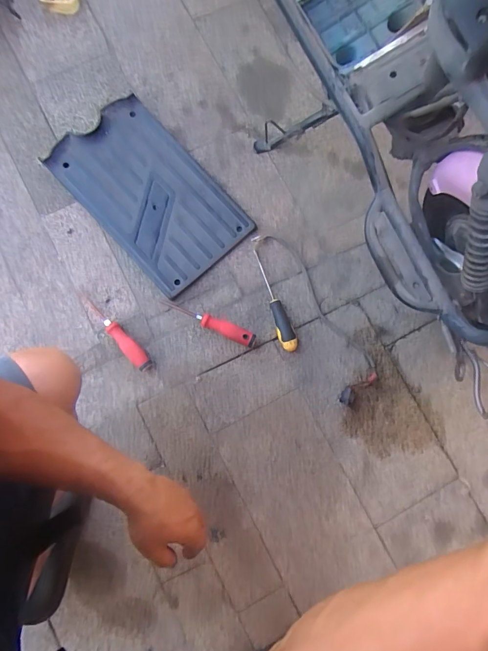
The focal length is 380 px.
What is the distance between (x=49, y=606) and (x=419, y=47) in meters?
1.059

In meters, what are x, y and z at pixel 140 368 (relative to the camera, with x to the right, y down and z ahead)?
(-0.203, 0.084, 0.735)

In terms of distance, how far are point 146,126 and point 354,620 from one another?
2.856 feet

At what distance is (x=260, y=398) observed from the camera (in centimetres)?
75.0

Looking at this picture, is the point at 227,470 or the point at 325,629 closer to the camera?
the point at 325,629

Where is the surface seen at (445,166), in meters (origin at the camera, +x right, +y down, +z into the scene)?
(0.316, -0.250, 0.592)

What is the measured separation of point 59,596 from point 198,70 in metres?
1.080

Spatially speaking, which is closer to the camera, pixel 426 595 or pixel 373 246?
pixel 426 595

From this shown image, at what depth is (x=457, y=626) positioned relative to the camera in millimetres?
242

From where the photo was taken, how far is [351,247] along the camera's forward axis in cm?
81.5

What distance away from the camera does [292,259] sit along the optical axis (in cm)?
79.4

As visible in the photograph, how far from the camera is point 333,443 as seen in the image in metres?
0.738

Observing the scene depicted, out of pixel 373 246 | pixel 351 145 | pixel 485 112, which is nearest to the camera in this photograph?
pixel 485 112

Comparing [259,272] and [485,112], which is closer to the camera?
[485,112]

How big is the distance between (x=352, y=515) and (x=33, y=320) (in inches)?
28.68

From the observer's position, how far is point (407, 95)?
540mm

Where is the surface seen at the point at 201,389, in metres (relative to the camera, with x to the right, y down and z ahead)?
(-0.084, 0.127, 0.745)

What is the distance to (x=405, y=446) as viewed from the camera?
0.746 metres

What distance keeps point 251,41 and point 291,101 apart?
0.185 meters

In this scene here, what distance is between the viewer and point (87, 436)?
0.400 m

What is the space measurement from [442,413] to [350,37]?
72.2cm

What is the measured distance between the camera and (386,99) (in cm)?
54.6

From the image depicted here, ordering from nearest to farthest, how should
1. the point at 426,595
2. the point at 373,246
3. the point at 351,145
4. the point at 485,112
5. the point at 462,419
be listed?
the point at 426,595, the point at 485,112, the point at 373,246, the point at 462,419, the point at 351,145
